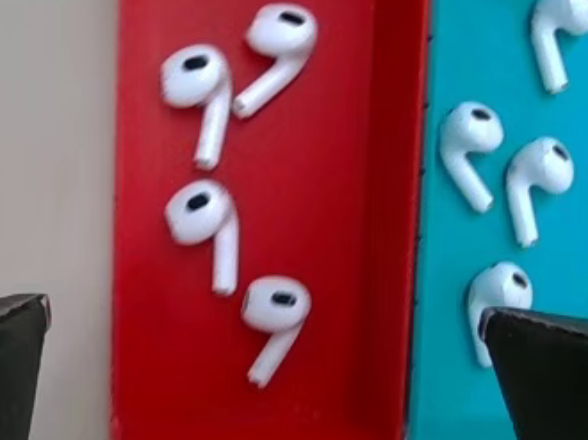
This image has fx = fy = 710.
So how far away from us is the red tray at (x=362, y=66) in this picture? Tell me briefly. It's about 20.3 cm away.
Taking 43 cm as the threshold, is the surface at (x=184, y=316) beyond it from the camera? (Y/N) N.
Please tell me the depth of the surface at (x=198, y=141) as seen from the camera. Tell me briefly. Approximately 18.9 cm.
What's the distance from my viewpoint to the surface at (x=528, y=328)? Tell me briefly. It's 9.2 cm away.
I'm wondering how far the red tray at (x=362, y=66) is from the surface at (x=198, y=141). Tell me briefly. Around 5.1 cm.
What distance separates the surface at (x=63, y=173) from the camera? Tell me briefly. I'd say 18.6 cm.
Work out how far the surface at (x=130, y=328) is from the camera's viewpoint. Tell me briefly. The depth is 18.9 cm.
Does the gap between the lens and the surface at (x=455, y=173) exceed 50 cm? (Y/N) N.
